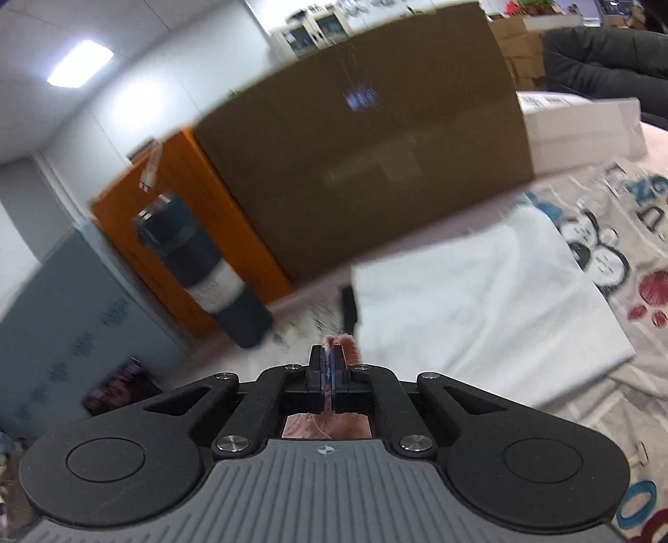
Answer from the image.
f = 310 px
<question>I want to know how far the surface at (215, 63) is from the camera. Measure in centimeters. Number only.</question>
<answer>287.4</answer>
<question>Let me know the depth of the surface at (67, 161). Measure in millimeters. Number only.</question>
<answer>2833</answer>
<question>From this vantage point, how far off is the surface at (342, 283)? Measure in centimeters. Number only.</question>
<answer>41.1</answer>
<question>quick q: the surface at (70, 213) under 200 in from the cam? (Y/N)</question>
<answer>Y</answer>
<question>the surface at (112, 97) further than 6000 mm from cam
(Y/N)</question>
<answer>N</answer>
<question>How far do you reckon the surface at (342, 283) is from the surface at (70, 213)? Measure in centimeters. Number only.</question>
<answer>424.9</answer>
